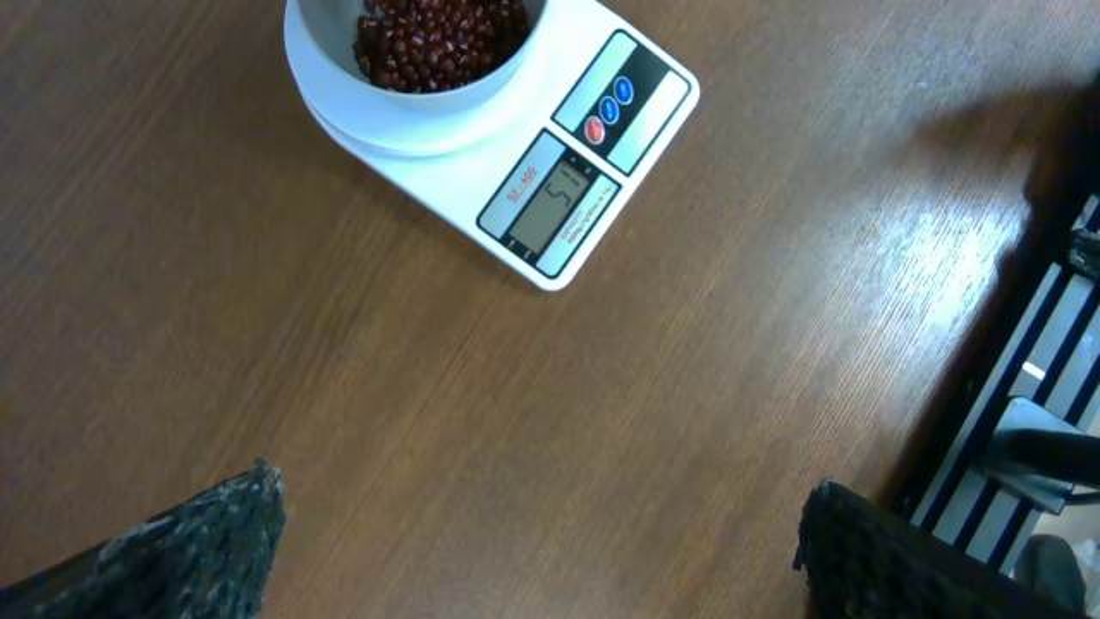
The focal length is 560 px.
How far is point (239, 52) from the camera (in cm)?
34.1
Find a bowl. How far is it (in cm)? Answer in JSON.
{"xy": [334, 33], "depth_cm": 28.1}
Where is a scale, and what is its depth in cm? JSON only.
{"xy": [528, 164], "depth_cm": 31.4}
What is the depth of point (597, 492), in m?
0.320
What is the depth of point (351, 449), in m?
0.321
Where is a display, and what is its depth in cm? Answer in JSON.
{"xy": [559, 195], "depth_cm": 31.6}
